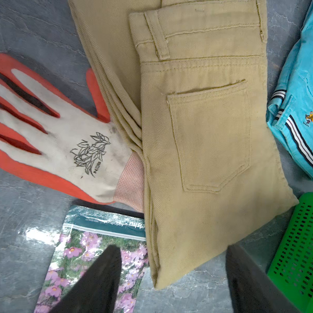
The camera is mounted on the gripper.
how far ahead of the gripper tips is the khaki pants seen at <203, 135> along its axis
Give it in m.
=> It's 0.145 m.
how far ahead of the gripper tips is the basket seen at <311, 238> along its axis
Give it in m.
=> It's 0.136 m.
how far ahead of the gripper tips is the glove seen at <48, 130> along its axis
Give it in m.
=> It's 0.102 m.
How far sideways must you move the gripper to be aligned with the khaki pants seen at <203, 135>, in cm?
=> Approximately 4.2 cm right.
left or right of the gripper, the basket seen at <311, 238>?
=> Right for the basket seen at <311, 238>.
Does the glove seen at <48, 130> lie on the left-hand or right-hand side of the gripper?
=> I'd say left.
